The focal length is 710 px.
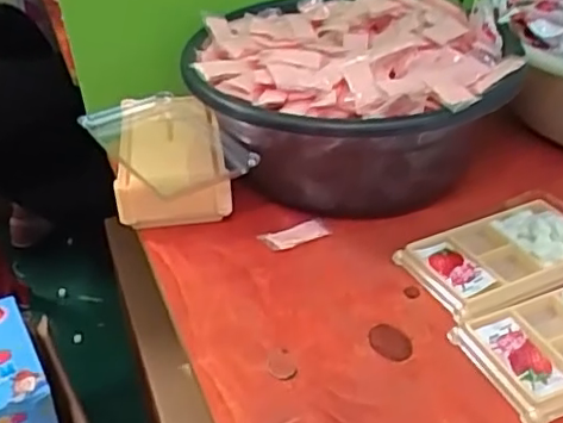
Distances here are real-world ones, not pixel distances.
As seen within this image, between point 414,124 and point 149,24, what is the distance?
224mm

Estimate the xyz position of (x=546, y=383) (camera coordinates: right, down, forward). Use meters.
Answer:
(0.150, 0.097, 0.398)

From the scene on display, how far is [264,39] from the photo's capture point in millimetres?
565

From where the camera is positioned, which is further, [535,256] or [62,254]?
[62,254]

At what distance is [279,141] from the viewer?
1.629 feet

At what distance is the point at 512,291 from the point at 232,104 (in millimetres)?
224

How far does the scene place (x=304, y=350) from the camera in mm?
432

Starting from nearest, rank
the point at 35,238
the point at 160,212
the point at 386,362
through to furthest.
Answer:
1. the point at 386,362
2. the point at 160,212
3. the point at 35,238

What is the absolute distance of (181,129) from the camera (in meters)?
0.60

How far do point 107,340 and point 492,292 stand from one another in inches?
39.78

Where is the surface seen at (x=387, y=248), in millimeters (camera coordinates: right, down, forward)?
(76, 26, 508)

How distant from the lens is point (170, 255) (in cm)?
50.8

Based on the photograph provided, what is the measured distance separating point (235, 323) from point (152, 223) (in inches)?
4.86

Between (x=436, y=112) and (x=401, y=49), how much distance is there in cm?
7.1

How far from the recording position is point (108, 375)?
132.1cm

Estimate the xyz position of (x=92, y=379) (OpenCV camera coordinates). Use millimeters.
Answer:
(-349, 310, 1331)

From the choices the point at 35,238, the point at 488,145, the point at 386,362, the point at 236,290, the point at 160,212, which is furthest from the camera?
the point at 35,238

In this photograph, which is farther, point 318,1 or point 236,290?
point 318,1

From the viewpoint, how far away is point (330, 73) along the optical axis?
513 mm

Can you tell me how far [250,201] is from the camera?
1.789ft

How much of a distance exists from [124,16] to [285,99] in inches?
5.34

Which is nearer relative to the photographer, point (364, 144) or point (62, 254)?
point (364, 144)

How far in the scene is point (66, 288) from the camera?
4.706 feet
